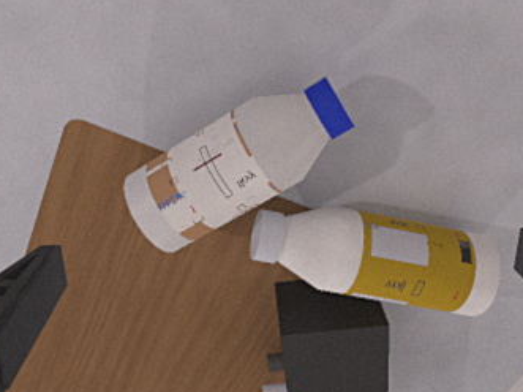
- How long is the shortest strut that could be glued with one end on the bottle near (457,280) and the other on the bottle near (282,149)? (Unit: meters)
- 0.009m
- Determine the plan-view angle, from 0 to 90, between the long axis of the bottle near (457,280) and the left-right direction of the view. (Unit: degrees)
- 14°
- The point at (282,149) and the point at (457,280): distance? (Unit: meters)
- 0.131m
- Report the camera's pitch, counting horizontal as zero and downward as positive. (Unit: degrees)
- 60°
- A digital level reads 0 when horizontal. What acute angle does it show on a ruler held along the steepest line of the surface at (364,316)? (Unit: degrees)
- 90°
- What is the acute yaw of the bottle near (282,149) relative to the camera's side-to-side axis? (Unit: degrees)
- 32°
